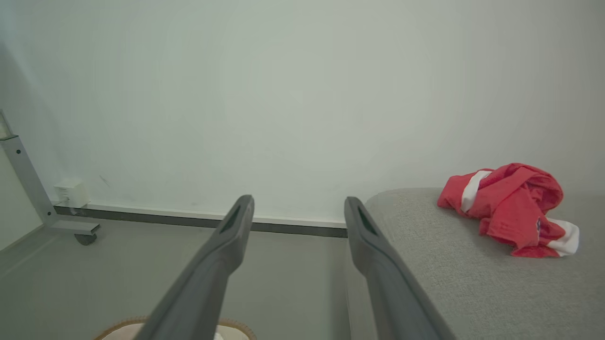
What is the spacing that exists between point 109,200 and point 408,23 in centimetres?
114.3

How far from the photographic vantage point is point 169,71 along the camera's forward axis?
25.13 inches

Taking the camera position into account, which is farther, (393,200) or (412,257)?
(393,200)

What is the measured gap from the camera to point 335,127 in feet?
2.206

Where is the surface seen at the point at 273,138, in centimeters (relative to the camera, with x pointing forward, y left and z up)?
(70.4, 8.6, 15.2)

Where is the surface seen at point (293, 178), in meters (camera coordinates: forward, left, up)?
(0.760, 0.028, 0.033)

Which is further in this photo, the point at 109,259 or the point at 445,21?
the point at 109,259

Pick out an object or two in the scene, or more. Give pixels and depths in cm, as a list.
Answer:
- seat [453, 274]: 27.7 cm

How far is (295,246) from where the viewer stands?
2.662 ft

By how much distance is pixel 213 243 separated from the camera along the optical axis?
0.268 ft

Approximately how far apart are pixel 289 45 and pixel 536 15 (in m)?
0.599

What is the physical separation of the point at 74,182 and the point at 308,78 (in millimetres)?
933

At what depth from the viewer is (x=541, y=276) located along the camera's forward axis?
24.9 cm

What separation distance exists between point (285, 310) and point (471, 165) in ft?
2.245

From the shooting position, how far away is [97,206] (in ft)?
2.870

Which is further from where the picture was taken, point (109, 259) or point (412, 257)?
point (109, 259)

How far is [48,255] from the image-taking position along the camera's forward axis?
72.6 cm

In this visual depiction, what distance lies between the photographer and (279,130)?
2.268 ft
